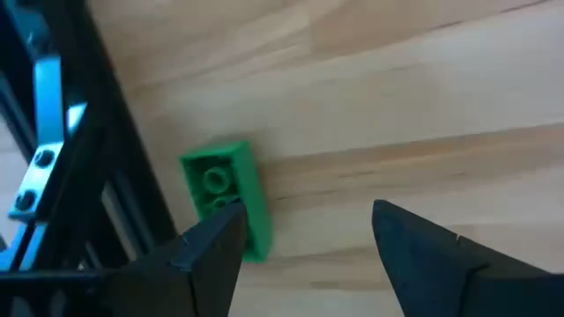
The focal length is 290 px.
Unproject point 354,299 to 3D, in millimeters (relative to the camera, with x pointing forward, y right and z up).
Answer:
(179, 44, -87)

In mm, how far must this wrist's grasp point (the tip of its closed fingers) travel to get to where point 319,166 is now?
44

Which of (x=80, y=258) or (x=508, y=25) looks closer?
(x=508, y=25)

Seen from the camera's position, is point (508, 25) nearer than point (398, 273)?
No

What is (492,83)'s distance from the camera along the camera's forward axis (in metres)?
0.115

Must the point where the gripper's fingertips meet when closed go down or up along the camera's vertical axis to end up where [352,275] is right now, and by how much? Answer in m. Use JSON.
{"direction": "down", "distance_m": 0.050}

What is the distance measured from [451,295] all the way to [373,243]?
98mm

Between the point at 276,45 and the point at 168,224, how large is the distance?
13.5cm

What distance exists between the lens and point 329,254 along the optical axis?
17.0cm

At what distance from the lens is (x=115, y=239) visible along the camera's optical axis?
7.49 inches

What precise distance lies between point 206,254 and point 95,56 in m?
0.144

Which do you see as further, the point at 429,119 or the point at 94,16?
the point at 94,16

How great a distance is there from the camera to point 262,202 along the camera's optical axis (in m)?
0.161

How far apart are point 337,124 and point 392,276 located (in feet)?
0.242

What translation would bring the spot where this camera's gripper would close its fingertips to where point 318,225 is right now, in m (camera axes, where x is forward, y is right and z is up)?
(0.055, 0.009, -0.018)

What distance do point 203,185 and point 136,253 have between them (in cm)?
8.3

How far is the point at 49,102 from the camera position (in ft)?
0.445

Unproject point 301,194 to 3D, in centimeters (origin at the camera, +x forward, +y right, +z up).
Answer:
(15.9, 1.0, -1.8)

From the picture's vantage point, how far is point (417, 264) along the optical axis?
7.6cm

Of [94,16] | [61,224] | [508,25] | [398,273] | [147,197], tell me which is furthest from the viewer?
[147,197]

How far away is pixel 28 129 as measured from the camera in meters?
0.165

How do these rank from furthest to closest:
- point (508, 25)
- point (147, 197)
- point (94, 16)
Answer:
point (147, 197) → point (94, 16) → point (508, 25)

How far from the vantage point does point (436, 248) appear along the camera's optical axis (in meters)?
0.068

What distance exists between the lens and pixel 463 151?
12.8cm

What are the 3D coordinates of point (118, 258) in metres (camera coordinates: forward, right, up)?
(0.196, -0.115, -0.068)

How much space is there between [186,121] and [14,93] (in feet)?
0.313

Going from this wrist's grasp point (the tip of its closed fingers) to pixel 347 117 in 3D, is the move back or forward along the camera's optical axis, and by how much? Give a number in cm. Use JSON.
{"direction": "forward", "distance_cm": 2.7}
